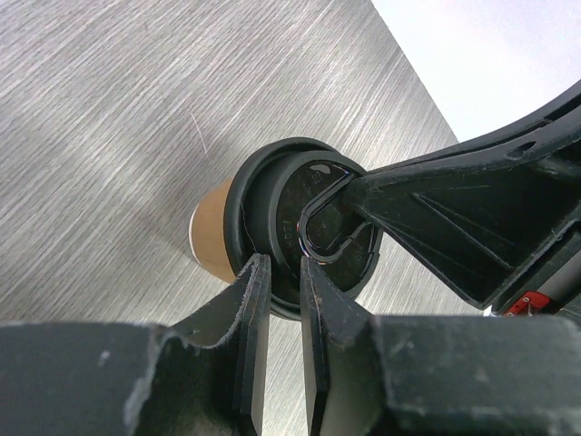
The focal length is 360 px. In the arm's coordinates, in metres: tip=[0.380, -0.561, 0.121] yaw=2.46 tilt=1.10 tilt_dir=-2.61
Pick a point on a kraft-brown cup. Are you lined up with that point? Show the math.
Kraft-brown cup: at (219, 265)
Spot straight below the gripper: (282, 263)
Error right in the picture: about -0.009 m
Error up in the picture: about -0.001 m
Picture right, in the arm's axes = (cos(yaw), sin(yaw)) = (cos(2.46), sin(2.46)) = (-0.777, 0.630)
Picture up, in the arm's axes = (-sin(yaw), cos(yaw)) = (-0.630, -0.777)
Move = error right * picture right + error up * picture up = -0.009 * (-0.777, 0.630) + (-0.001) * (-0.630, -0.777) = (0.008, -0.005) m
New position = tip + move = (0.380, -0.561) + (0.008, -0.005) = (0.388, -0.566) m
Length of the move = sqrt(0.008^2 + (-0.005)^2) = 0.009 m
Lined up (within 0.02 m)? 0.009 < 0.02, so yes
